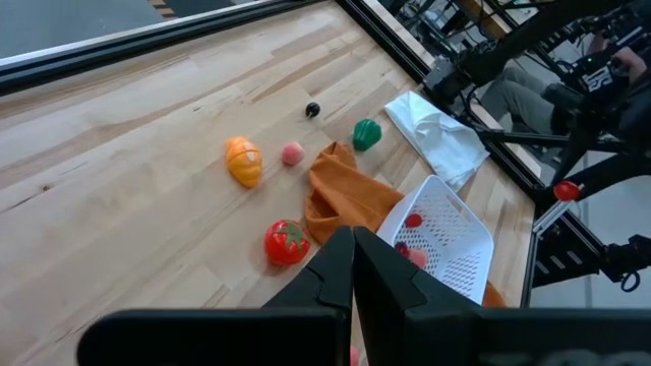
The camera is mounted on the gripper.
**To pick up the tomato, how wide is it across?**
0.049 m.

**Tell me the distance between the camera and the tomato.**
0.375 m.

